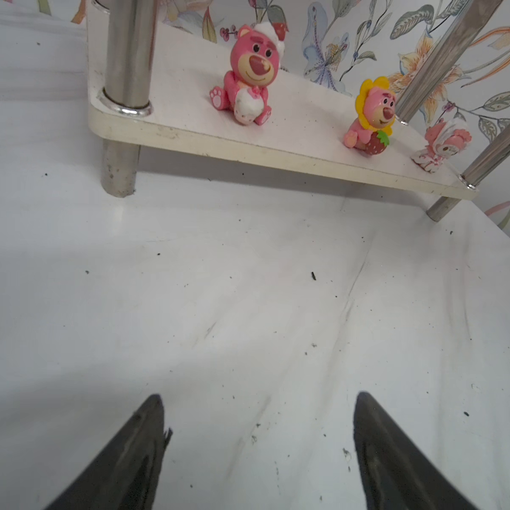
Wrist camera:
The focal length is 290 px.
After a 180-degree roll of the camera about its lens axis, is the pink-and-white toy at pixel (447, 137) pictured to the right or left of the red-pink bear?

left

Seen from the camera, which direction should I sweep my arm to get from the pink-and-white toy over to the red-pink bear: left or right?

left

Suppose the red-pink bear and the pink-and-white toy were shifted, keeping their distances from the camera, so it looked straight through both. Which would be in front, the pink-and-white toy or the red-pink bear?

the red-pink bear

